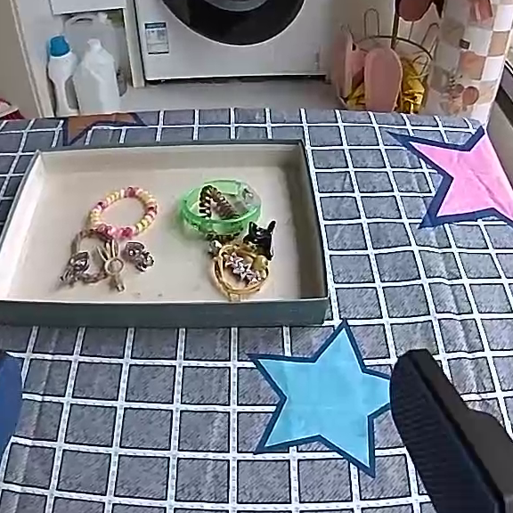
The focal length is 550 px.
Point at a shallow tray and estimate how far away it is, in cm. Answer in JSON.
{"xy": [62, 186], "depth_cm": 58.9}
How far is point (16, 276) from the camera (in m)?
0.500
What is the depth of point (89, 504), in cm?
34.4
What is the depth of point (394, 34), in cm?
151.5
